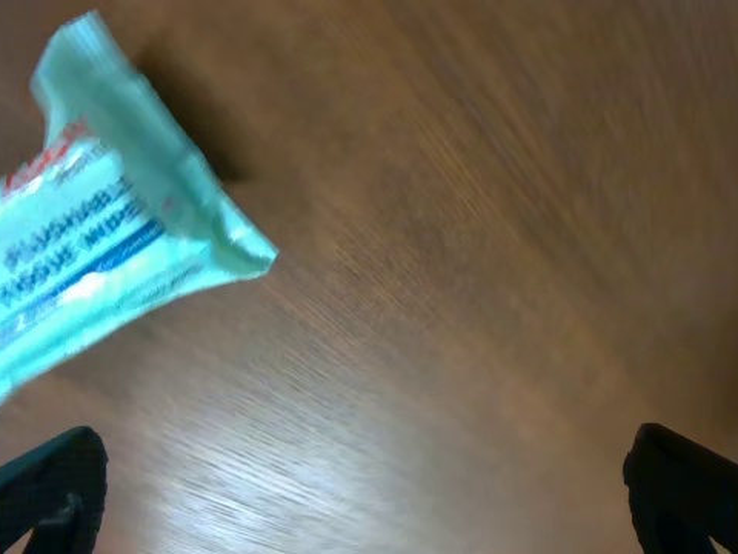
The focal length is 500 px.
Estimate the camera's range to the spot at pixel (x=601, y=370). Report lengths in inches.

11.7 inches.

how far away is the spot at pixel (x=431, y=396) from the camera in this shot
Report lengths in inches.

9.9 inches.

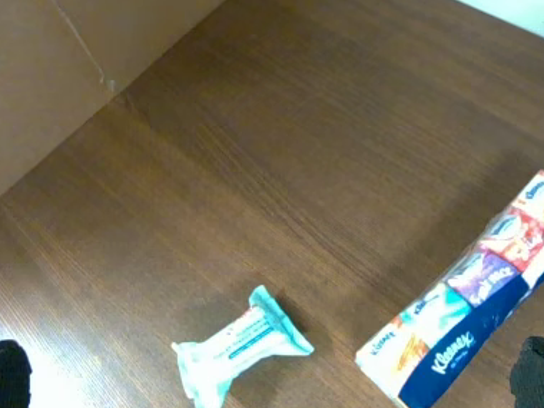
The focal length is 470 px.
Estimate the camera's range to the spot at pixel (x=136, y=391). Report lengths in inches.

18.9 inches.

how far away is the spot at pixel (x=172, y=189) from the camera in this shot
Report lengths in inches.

22.9 inches.

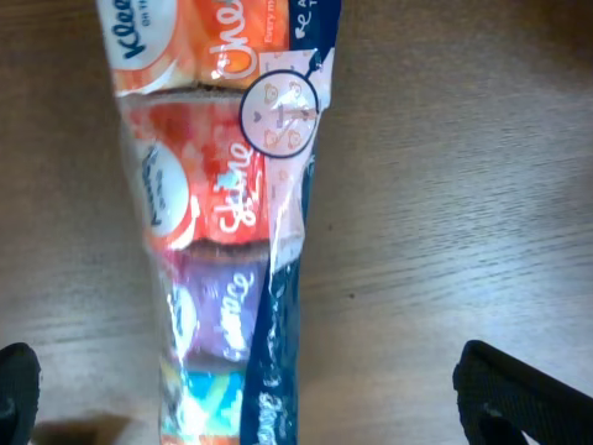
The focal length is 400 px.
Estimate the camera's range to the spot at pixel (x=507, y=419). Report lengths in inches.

3.4 inches.

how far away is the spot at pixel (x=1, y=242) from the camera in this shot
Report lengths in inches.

7.6 inches.

